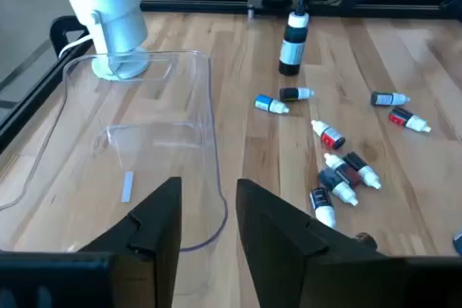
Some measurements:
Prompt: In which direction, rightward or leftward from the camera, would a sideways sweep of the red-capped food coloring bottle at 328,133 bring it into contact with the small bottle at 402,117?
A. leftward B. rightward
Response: B. rightward

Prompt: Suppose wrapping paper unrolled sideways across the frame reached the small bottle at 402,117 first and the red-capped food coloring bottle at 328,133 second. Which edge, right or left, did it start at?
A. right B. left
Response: A. right

